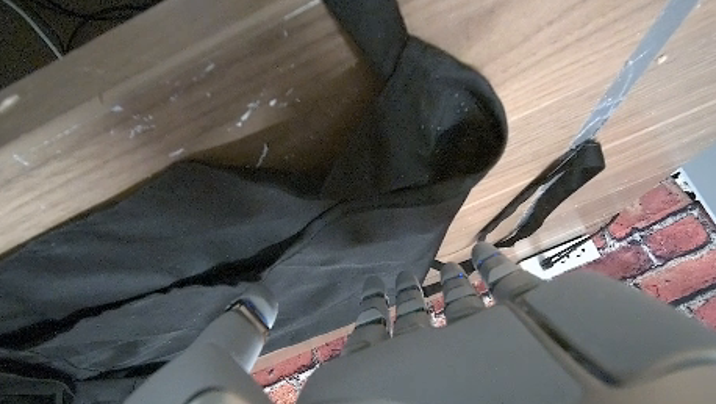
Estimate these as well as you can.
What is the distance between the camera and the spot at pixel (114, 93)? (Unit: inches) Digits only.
4.3
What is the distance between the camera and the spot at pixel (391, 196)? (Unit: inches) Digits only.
7.8
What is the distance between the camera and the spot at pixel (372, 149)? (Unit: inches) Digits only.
6.4
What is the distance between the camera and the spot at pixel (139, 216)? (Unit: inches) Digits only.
5.9
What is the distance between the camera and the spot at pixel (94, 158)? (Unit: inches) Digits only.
4.8
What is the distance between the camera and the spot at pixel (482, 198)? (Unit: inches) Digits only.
11.5
